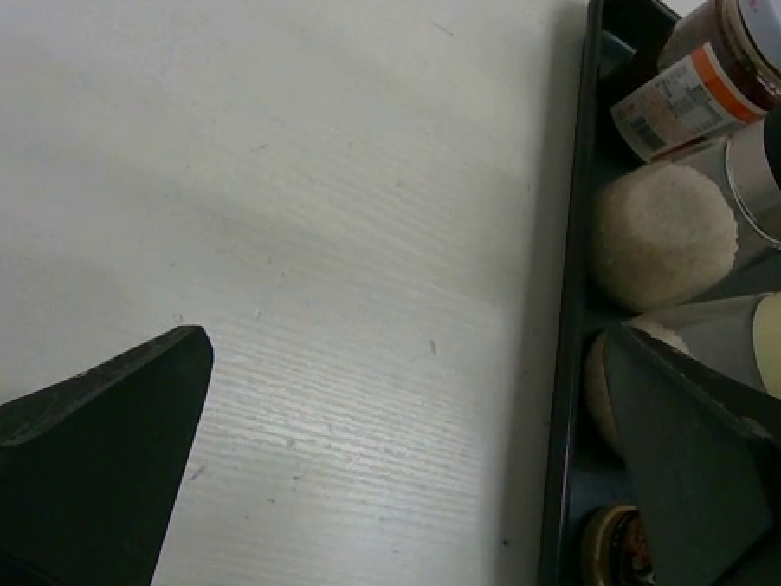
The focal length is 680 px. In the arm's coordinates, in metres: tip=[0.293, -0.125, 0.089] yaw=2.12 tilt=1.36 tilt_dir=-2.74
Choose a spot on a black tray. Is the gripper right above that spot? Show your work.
Black tray: pixel (586, 477)
Where the gripper would land: (273, 408)
Gap right in the image ≈ 0.128 m
Gap up in the image ≈ -0.013 m
Image right, in the arm's axes = (cos(yaw), sin(yaw)) = (cos(2.12), sin(2.12)) = (-0.522, 0.853)
Image up, in the arm's axes = (-sin(yaw), cos(yaw)) = (-0.853, -0.522)
Move = gap right * image right + gap up * image up = 0.128 * (-0.522, 0.853) + (-0.013) * (-0.853, -0.522) = (-0.056, 0.116) m
Goal = tip + move = (0.293, -0.125) + (-0.056, 0.116) = (0.237, -0.009) m
Length of the move = sqrt((-0.056)^2 + 0.116^2) = 0.129 m
Lined up (within 0.02 m)? 0.129 >= 0.02, so no
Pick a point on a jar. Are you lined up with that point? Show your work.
Jar: pixel (736, 58)
Where the gripper would land: (273, 408)
Gap right in the image ≈ 0.160 m
Gap up in the image ≈ 0.153 m
Image right, in the arm's axes = (cos(yaw), sin(yaw)) = (cos(2.12), sin(2.12)) = (-0.522, 0.853)
Image up, in the arm's axes = (-sin(yaw), cos(yaw)) = (-0.853, -0.522)
Move = gap right * image right + gap up * image up = 0.160 * (-0.522, 0.853) + 0.153 * (-0.853, -0.522) = (-0.214, 0.057) m
Goal = tip + move = (0.293, -0.125) + (-0.214, 0.057) = (0.079, -0.068) m
Length of the move = sqrt((-0.214)^2 + 0.057^2) = 0.221 m
Lined up (within 0.02 m)? 0.221 >= 0.02, so no
